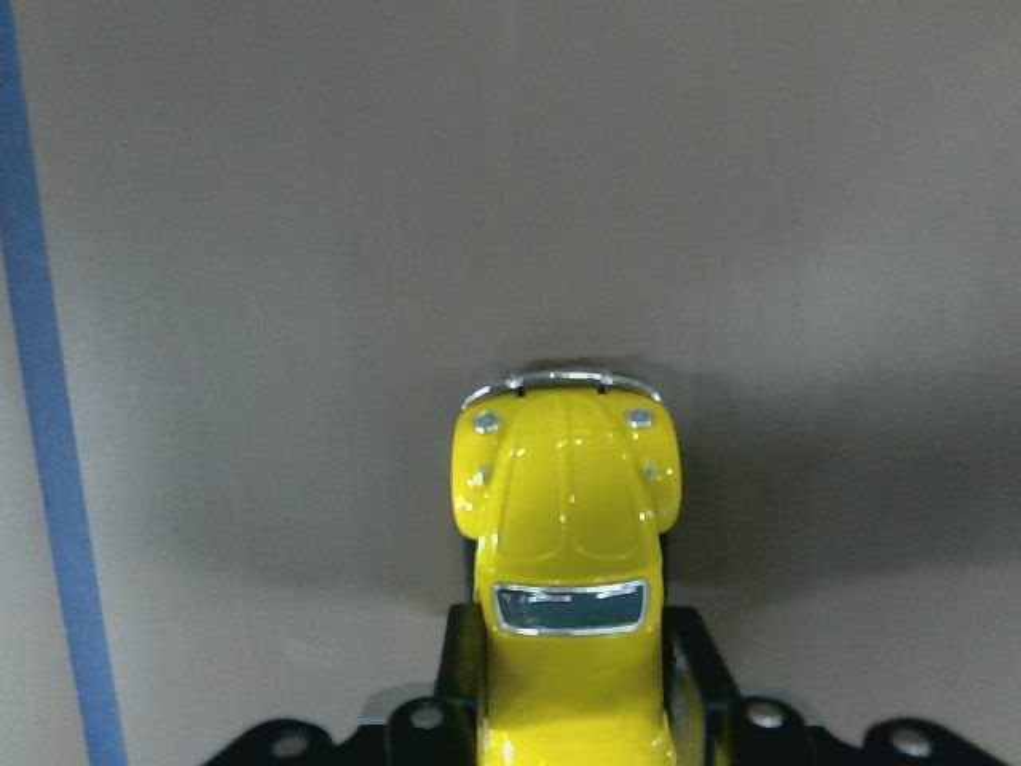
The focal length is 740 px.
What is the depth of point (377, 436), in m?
0.17
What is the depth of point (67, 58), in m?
0.15
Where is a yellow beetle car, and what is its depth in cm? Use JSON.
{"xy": [565, 469], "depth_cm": 14.5}
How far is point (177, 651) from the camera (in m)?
0.18
